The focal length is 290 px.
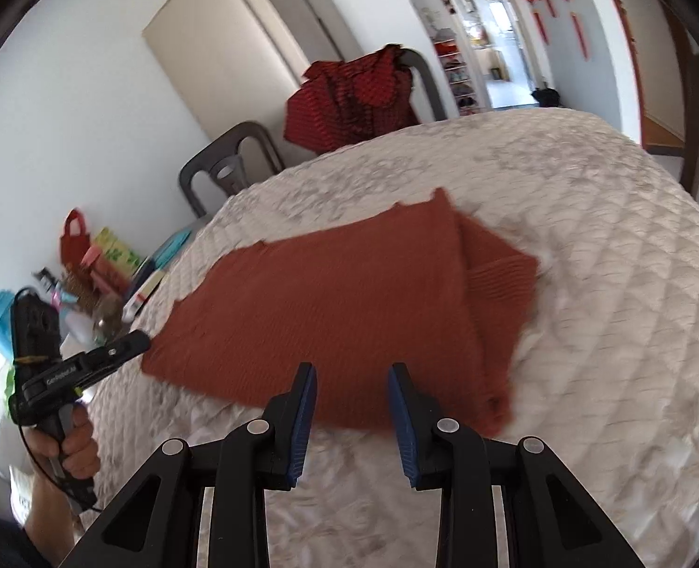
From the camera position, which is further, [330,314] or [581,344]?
[330,314]

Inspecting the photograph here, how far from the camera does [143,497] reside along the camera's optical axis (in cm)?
4.1

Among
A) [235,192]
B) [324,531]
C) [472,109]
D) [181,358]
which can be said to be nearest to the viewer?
[324,531]

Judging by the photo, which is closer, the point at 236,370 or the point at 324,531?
the point at 324,531

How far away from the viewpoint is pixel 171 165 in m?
0.896

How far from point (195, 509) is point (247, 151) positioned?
884mm

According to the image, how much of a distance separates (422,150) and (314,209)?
0.167m

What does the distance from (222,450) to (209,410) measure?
159 millimetres

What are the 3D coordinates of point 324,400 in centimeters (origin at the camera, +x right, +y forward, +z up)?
(-1.3, 14.6, -6.3)

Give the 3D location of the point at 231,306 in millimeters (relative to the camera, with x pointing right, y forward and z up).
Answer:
(-110, 252, -20)

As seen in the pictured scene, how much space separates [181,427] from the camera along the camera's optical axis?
0.187 m

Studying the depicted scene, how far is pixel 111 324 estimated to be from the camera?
0.457 m

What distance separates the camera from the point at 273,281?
0.249 m

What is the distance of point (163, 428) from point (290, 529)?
165 millimetres

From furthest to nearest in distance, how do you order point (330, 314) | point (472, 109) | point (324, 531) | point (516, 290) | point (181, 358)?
point (472, 109) → point (181, 358) → point (330, 314) → point (516, 290) → point (324, 531)

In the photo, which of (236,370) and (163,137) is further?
(163,137)

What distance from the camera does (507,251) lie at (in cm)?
15.8

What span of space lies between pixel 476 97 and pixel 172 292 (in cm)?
309.6

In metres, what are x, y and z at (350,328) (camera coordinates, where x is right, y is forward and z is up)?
(0.001, 0.166, -0.026)

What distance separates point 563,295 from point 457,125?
1.179ft

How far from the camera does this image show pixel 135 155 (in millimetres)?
753

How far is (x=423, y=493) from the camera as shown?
0.097 meters

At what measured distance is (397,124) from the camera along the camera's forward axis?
0.634 m
